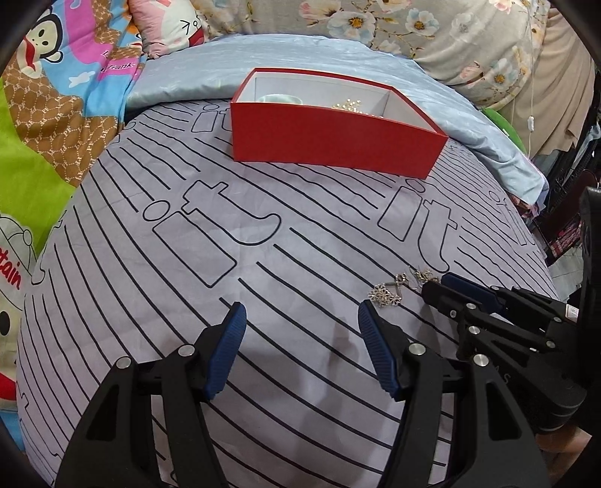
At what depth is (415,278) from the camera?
0.17m

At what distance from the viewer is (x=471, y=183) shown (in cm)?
27.0

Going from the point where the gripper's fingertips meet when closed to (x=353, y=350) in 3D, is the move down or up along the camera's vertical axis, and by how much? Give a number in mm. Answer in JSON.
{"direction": "down", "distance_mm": 33}

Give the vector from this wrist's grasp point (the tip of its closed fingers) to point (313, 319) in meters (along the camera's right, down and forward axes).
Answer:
(0.008, 0.013, 0.012)

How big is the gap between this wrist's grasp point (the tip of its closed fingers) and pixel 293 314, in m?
0.02

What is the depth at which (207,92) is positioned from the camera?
0.976ft

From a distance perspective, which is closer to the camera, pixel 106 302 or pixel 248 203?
pixel 106 302

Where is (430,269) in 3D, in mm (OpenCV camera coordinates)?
(110, 22, 175)

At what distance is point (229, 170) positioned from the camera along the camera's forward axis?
211 mm

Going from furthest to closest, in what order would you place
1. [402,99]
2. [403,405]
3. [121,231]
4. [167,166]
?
1. [402,99]
2. [167,166]
3. [121,231]
4. [403,405]

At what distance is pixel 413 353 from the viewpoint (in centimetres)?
7.1

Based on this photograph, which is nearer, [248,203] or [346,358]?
[346,358]

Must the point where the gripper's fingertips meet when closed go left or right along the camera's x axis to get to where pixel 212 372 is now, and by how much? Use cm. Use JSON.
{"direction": "left", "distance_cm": 3.1}

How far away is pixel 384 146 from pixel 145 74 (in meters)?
0.58

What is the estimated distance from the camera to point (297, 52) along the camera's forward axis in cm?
54.2

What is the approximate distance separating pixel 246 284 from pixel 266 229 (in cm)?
4.7

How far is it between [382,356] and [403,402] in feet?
0.25

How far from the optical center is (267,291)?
0.15 metres

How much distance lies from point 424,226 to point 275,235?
0.468 feet

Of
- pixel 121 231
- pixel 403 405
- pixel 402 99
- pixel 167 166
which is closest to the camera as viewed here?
pixel 403 405

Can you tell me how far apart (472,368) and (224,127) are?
1.085 feet

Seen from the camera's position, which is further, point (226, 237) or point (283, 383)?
point (226, 237)

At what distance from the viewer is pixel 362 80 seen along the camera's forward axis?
0.30 m

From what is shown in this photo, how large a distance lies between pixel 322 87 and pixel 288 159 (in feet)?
0.62

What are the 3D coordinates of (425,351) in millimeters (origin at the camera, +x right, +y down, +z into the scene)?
(47, 40, 71)

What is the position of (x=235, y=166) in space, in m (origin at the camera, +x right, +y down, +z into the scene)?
(-0.065, -0.077, 0.216)

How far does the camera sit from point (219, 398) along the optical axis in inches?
4.13
